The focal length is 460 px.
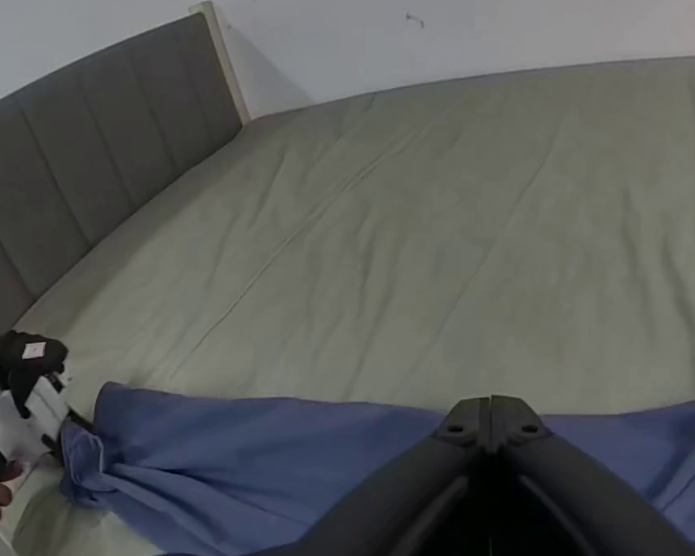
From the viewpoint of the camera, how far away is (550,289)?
1.259ft

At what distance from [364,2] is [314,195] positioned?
647mm

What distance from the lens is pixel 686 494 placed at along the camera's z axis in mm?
200

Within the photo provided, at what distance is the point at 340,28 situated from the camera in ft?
3.618

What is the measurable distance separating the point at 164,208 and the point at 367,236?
0.557 meters

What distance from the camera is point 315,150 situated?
0.895 m

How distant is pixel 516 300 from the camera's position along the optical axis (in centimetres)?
39.0

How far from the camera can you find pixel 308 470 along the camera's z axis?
0.320m

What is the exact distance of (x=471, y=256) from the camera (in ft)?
1.514

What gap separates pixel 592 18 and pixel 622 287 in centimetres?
83.2

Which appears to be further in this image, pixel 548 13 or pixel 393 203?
pixel 548 13

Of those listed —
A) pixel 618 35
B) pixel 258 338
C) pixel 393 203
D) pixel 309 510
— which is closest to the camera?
pixel 309 510

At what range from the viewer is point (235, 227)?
0.718m

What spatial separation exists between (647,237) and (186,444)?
0.465m

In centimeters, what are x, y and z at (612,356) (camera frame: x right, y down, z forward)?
(19.3, 6.4, 30.4)

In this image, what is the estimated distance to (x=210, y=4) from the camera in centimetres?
118.8

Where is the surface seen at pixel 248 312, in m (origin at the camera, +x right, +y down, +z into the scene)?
(-0.111, 0.039, 0.520)

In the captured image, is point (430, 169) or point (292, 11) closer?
point (430, 169)

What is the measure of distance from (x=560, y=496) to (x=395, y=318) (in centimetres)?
36.3

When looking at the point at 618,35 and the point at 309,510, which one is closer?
the point at 309,510

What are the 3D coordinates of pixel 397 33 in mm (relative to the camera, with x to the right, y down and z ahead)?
(99, -609, 1052)

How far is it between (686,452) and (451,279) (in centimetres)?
27.1

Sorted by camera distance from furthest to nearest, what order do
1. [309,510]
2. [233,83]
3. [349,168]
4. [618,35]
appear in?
1. [233,83]
2. [618,35]
3. [349,168]
4. [309,510]
